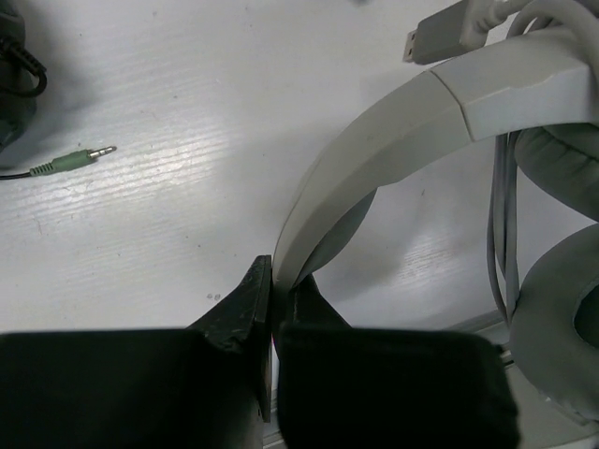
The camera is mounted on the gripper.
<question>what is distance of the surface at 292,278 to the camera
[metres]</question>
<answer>0.108m.</answer>
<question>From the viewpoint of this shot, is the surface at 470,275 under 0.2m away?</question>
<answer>No.</answer>
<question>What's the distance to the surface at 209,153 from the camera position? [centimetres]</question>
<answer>I'd estimate 23.6cm.</answer>
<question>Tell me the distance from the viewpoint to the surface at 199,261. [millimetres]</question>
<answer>That's 246mm.</answer>
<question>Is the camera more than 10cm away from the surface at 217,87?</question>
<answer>Yes.</answer>
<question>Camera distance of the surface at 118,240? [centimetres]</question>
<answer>It's about 23.4cm away.</answer>
